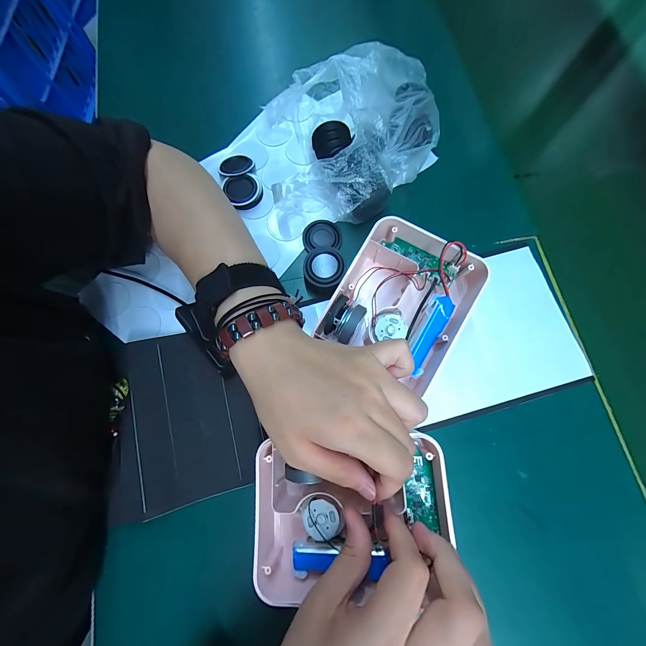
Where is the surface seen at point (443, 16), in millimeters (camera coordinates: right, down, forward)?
(187, -475, 445)

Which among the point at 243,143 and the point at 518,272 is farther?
the point at 243,143

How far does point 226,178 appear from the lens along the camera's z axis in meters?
0.29

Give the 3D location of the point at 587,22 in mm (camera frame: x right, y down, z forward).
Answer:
(451, -512, 487)

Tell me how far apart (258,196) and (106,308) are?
7.20 inches

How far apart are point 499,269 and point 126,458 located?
381mm

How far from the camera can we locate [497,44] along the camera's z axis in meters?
0.51

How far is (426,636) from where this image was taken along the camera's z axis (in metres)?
0.13

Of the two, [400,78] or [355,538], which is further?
[400,78]

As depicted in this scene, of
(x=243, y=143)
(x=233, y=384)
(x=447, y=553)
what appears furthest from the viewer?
(x=243, y=143)

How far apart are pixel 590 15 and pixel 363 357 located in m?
0.75

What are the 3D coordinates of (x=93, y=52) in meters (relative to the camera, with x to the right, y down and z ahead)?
(-0.367, -0.433, 0.459)

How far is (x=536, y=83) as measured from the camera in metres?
0.56

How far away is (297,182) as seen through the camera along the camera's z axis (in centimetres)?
25.0

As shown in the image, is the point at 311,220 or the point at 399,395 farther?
the point at 311,220

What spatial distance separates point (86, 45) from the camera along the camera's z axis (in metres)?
0.45

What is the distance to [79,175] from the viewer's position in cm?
19.3

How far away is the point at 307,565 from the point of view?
0.19 meters

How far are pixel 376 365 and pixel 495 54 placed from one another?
0.68 m

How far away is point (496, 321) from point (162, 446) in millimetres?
341

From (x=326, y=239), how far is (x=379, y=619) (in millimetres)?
271

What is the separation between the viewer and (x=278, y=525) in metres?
0.22

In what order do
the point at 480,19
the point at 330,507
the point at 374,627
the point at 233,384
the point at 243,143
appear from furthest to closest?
1. the point at 480,19
2. the point at 243,143
3. the point at 233,384
4. the point at 330,507
5. the point at 374,627
